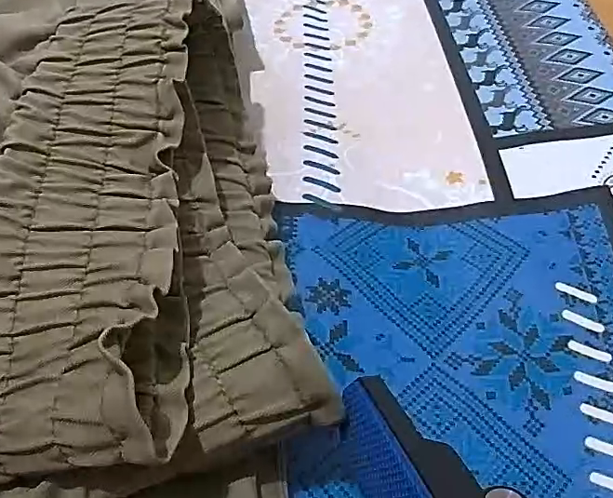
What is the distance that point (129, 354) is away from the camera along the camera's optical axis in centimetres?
10.9

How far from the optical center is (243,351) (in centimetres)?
11.8

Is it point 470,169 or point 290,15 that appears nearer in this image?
point 470,169

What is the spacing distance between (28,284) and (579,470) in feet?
0.474

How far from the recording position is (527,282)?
174 millimetres

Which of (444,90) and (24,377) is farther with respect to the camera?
(444,90)

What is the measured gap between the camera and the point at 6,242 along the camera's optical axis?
118mm

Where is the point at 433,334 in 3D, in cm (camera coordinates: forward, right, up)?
(16.6, 3.8, -2.5)

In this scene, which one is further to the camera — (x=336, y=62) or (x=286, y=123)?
(x=336, y=62)

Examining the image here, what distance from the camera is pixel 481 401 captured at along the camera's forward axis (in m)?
0.149

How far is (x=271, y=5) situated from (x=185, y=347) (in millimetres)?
255

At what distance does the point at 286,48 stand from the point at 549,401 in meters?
0.214

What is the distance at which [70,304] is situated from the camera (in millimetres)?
112

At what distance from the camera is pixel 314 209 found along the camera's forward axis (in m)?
0.199

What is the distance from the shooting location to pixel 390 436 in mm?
94

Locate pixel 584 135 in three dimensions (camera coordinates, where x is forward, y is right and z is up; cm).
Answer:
(20.9, 11.4, 4.3)

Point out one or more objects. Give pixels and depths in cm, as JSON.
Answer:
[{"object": "bed", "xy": [488, 13], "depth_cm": 27.2}, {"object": "patchwork quilt", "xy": [471, 328], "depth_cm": 16.6}]

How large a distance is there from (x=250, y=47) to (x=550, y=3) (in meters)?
0.164
